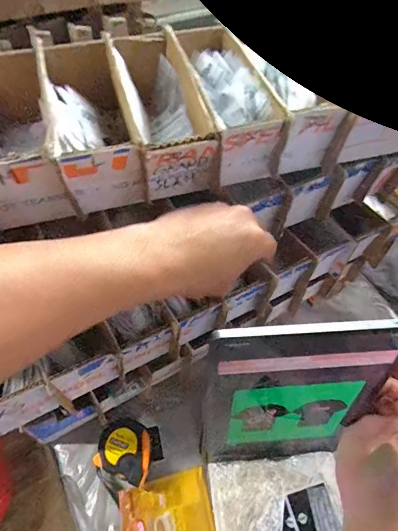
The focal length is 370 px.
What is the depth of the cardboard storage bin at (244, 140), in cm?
36.6
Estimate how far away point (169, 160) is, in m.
0.320
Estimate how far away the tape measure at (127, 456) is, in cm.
49.5
